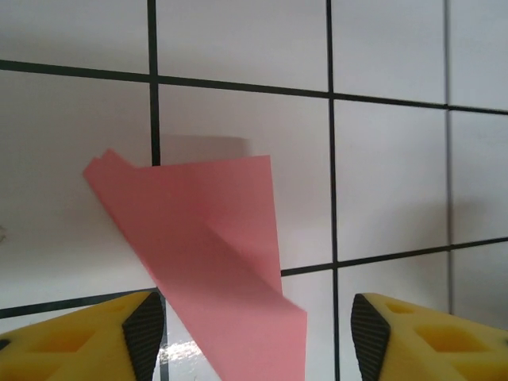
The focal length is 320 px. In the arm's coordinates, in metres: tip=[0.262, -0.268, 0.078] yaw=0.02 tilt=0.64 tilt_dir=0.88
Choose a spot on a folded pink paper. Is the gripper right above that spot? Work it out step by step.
Folded pink paper: at (206, 255)
Spot straight below the gripper: (199, 265)
Offset right in the picture ≈ 0.003 m
Offset up in the picture ≈ 0.005 m
Picture right, in the arm's axes = (cos(yaw), sin(yaw)) = (cos(0.02), sin(0.02)) = (1.000, 0.020)
Picture up, in the arm's axes = (-sin(yaw), cos(yaw)) = (-0.020, 1.000)
Move = offset right · picture right + offset up · picture up = 0.003 · (1.000, 0.020) + 0.005 · (-0.020, 1.000) = (0.003, 0.005) m
Goal = tip + move = (0.262, -0.268) + (0.003, 0.005) = (0.265, -0.263) m
Distance to move = √(0.003² + 0.005²) = 0.006 m
Lined up (within 0.02 m)? 0.006 < 0.02, so yes
